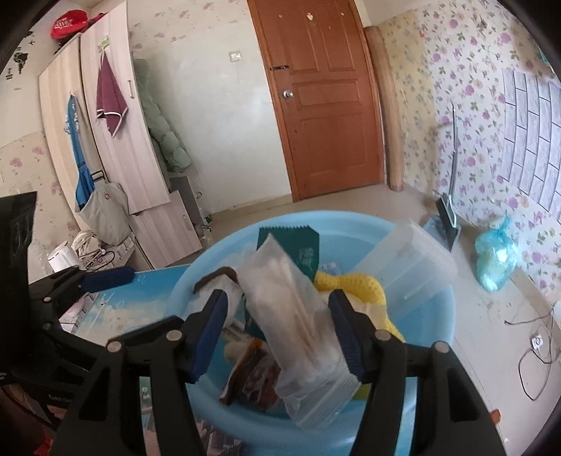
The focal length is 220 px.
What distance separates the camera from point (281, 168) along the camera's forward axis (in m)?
1.683

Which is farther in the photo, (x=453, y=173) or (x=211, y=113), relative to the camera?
(x=211, y=113)

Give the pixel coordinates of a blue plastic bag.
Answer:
(494, 256)

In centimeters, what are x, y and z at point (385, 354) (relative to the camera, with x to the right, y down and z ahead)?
(3.9, 4.3, 6.3)

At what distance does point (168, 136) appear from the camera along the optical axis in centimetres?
109.5

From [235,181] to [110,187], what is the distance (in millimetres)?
979

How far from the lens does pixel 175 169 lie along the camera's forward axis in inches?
48.44

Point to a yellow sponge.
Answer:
(354, 284)

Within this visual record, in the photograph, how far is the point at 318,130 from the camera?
158.6 cm

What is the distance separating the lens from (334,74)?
131.8 cm

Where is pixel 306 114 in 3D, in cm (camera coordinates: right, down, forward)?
(21.9, -95.9, 149.3)

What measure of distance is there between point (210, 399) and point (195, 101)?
1645mm

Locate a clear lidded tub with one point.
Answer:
(410, 267)

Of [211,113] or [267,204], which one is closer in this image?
[211,113]

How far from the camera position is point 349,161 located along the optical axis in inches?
70.11

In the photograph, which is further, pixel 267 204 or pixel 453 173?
pixel 267 204

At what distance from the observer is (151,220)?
1.019 metres

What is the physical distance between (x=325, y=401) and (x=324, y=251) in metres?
0.192

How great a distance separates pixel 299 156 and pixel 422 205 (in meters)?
1.095

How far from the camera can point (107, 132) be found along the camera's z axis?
0.687 meters
